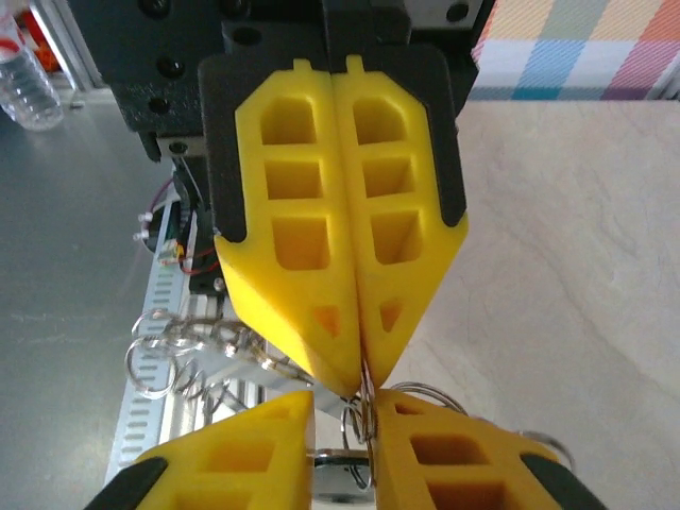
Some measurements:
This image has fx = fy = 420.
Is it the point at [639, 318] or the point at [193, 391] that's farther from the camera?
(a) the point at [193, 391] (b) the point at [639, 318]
(b)
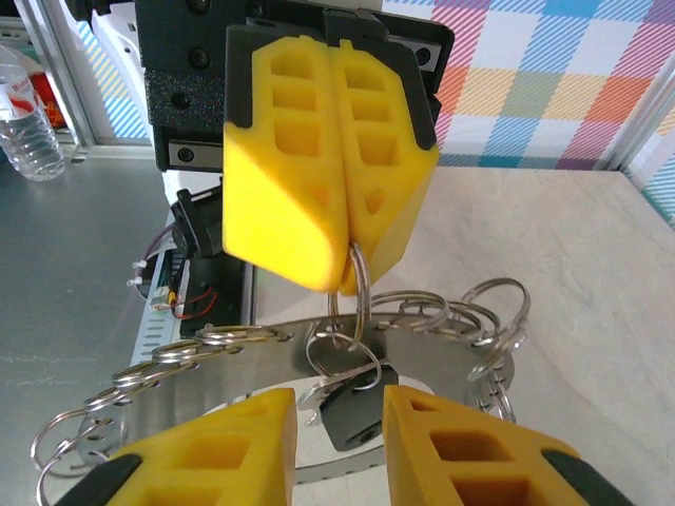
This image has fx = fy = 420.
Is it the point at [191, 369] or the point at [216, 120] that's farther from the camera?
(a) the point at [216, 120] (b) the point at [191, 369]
(a)
